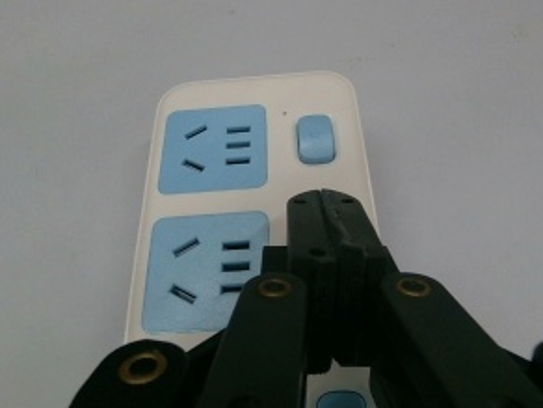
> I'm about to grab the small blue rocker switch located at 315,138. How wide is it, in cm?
Approximately 1.1 cm
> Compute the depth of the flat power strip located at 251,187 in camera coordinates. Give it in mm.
Approximately 123 mm
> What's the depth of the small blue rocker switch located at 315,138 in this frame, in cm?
Approximately 12.9 cm
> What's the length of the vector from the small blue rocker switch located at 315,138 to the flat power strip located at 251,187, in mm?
Approximately 26 mm
